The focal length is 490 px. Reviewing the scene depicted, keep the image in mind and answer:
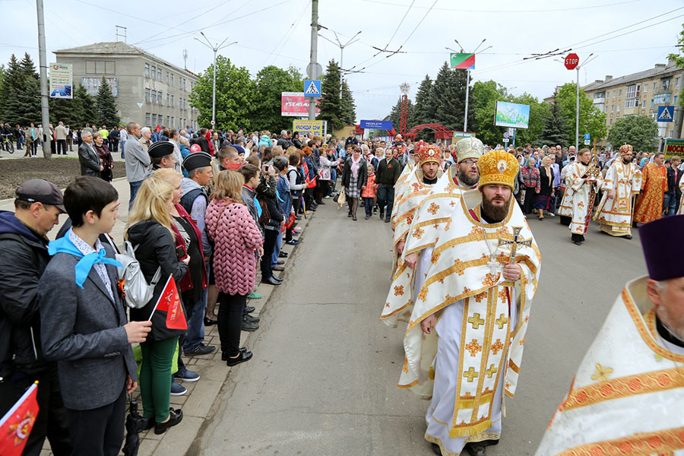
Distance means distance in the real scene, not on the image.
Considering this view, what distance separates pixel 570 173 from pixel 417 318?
9854 millimetres

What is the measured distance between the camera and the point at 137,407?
12.0 ft

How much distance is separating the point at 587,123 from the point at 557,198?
56.0 meters

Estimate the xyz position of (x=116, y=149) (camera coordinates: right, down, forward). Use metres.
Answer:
(-17.27, -6.03, 37.25)

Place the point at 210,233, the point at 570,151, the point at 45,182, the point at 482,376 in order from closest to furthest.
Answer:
the point at 45,182 < the point at 482,376 < the point at 210,233 < the point at 570,151

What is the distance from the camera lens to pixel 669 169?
14.6m

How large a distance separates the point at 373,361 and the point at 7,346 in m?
3.37

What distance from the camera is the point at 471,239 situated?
3.50 metres

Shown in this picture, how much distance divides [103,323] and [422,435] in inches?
99.4

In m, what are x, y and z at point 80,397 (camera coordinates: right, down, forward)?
(-1.34, 0.87, 2.48)

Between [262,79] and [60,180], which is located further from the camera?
[262,79]

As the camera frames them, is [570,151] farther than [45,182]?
Yes

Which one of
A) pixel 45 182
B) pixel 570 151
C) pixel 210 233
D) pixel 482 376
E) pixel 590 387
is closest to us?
pixel 590 387

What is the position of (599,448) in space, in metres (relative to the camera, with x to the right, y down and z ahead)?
(0.86, 0.73, 1.62)

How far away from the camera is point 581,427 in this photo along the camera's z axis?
1687mm

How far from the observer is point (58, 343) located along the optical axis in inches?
91.7

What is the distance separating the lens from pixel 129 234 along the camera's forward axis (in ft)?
11.2

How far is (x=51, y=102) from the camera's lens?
158 feet

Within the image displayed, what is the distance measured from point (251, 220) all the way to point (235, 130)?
53.6 m

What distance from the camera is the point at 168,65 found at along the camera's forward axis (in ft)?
254

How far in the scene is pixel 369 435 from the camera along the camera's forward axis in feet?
12.3

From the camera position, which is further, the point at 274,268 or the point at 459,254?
the point at 274,268

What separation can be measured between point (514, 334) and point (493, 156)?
4.32 ft
